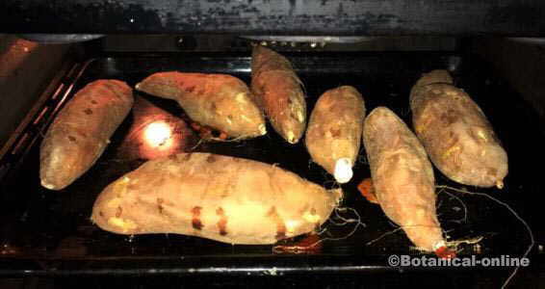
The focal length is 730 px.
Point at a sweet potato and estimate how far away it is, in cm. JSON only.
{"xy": [213, 199], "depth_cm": 58.6}
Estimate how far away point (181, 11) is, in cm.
44.8
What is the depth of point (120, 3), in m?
0.445
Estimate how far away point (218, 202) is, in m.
0.584
